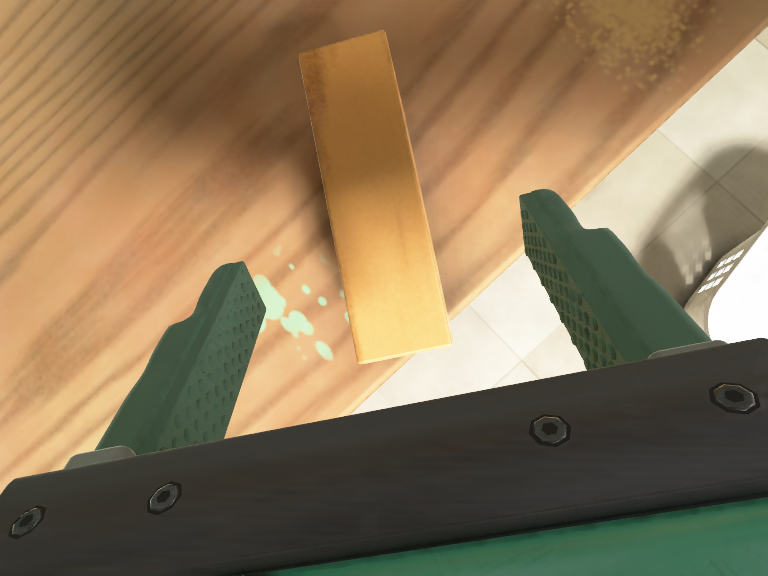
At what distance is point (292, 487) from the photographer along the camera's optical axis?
2.37 inches

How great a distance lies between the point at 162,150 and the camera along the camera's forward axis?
315mm

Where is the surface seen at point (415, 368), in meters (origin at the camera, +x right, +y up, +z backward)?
(0.077, -0.197, -1.184)

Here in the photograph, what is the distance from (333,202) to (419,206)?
3.7 centimetres

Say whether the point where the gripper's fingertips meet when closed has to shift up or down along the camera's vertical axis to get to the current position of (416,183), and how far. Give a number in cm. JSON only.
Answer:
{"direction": "up", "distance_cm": 3.3}

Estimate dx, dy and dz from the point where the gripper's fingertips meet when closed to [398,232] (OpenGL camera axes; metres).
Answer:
(0.006, 0.013, -0.048)

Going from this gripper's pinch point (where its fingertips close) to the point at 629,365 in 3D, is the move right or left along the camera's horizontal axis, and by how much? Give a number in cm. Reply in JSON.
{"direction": "right", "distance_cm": 3.2}

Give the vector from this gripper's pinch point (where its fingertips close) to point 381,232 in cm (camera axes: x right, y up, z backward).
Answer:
(-0.1, 1.3, -5.0)

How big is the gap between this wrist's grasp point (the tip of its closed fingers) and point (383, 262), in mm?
48

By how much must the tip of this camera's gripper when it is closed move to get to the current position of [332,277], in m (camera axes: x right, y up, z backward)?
(-0.031, -0.004, -0.139)

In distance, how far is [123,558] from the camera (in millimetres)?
58

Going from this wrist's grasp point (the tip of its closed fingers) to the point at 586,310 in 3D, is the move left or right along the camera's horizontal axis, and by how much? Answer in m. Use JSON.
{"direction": "right", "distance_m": 0.041}

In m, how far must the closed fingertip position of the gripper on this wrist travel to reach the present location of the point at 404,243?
0.049

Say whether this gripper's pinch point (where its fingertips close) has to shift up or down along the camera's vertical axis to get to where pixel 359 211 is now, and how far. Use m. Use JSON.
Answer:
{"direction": "up", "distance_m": 0.022}

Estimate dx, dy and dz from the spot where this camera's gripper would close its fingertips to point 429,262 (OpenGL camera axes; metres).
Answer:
(0.019, 0.000, -0.046)

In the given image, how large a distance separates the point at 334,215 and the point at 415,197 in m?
0.035

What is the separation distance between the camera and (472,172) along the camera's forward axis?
0.284 metres

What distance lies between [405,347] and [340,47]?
133 millimetres

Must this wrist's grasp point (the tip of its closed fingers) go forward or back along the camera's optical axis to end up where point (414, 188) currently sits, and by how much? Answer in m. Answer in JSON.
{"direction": "forward", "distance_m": 0.049}

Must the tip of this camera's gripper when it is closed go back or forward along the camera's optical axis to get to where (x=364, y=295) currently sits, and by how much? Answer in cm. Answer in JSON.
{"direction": "forward", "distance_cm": 4.8}
